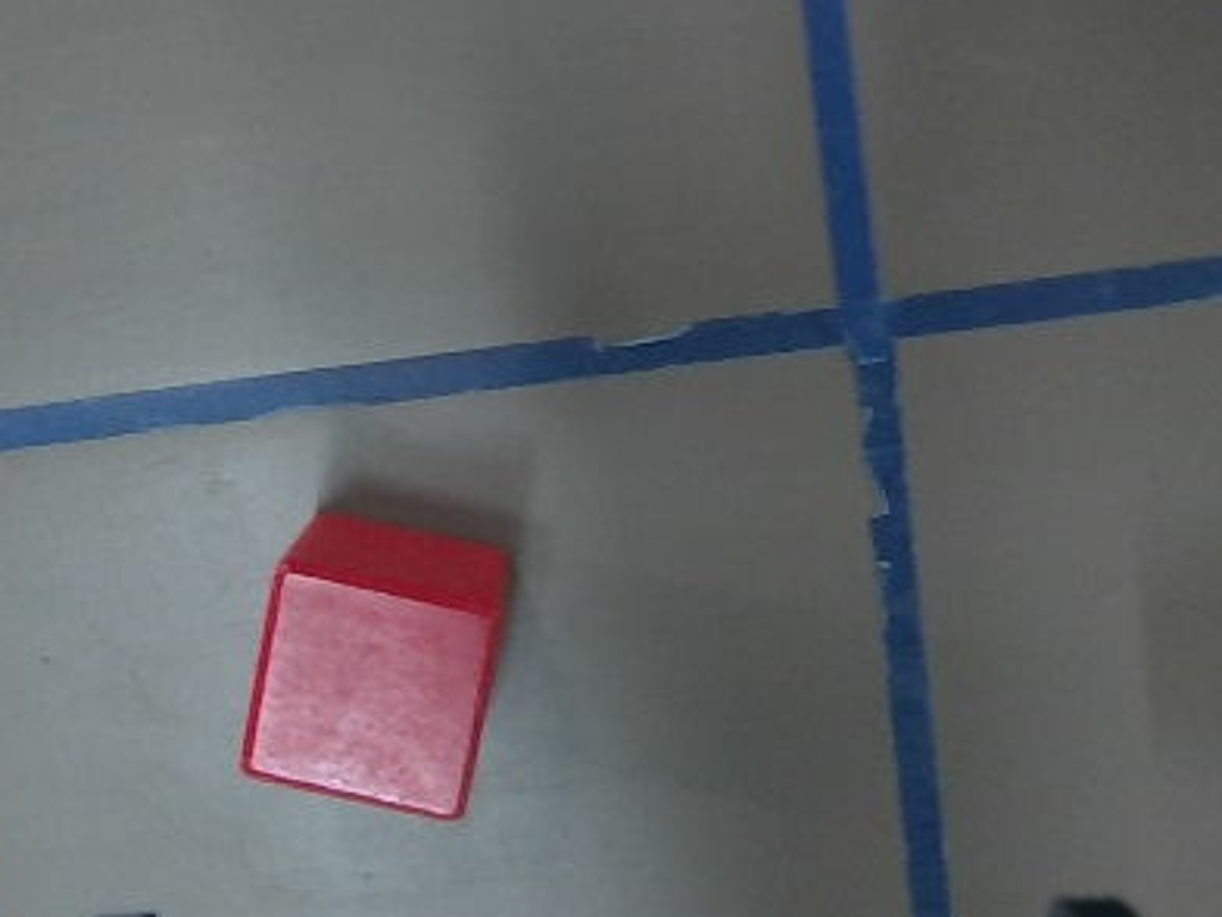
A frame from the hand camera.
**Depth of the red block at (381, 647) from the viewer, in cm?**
About 29.0 cm

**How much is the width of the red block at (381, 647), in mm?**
About 46 mm

